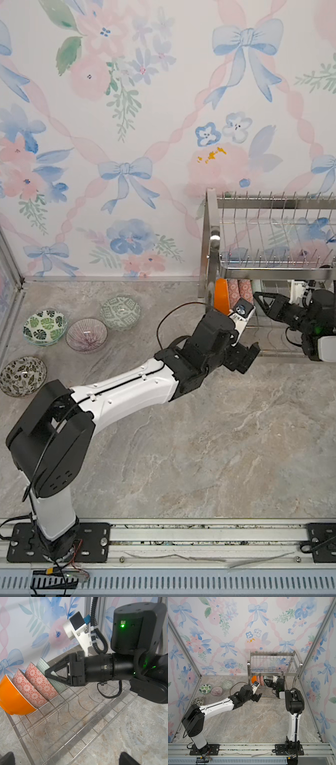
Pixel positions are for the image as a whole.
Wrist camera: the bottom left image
Query: Approach-axis distance from fingertips to the orange bowl at (16, 699), please. In mm, please. No need to be exact. Tell me briefly.
Result: Close to 160 millimetres.
Query: Tell me the sideways distance I'd have to cover to line up with the orange bowl at (16, 699). In mm, please. No need to be exact. Tell me briefly.
Result: 117 millimetres left, roughly.
